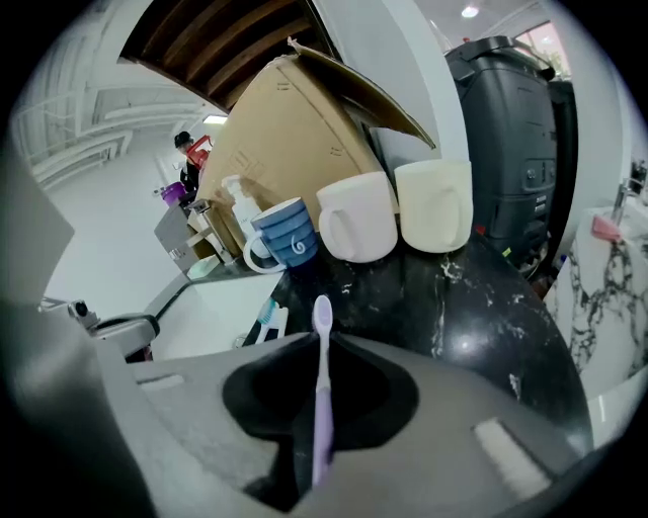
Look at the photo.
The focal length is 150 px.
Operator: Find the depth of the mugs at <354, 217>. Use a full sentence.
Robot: The depth of the mugs at <354, 217> is 14.7 cm.
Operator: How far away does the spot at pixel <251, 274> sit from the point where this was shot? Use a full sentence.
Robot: The z-distance from the camera to the spot at pixel <251, 274> is 29.0 cm.
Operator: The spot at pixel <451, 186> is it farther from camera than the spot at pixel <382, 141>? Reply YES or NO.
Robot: NO
